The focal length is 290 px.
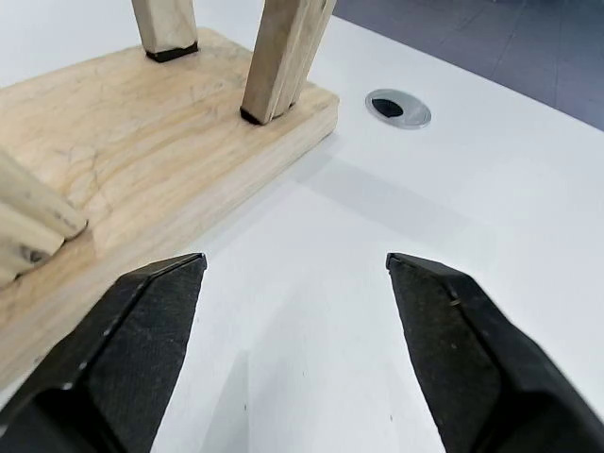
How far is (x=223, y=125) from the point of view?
173mm

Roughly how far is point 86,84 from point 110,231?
4.78 inches

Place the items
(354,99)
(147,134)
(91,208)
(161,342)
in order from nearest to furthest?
(161,342) → (91,208) → (147,134) → (354,99)

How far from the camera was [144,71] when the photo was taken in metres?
0.20

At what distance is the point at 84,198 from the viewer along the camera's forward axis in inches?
5.12

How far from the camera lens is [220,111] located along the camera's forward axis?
0.18m

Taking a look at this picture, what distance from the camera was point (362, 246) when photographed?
0.17 metres

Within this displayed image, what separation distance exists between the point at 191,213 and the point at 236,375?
7.9cm

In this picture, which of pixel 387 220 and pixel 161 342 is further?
pixel 387 220

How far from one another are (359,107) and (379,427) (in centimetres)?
23.8

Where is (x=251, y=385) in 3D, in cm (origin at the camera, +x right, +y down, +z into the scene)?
(-2.0, 5.9, 12.1)

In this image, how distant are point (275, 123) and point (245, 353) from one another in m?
0.14

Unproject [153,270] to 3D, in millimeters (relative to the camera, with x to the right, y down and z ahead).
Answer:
(-39, 7, 77)

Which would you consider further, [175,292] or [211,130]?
[211,130]

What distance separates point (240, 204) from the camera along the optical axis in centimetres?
17.4

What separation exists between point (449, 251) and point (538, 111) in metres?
0.24

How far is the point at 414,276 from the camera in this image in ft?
0.27

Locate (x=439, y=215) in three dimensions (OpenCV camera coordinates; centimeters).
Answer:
(9.4, -1.9, 19.1)

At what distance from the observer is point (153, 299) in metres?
0.07

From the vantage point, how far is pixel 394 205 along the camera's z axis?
0.19 m

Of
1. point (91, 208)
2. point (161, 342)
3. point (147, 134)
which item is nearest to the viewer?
point (161, 342)

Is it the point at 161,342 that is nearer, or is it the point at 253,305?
the point at 161,342

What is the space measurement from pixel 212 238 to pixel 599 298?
0.754ft
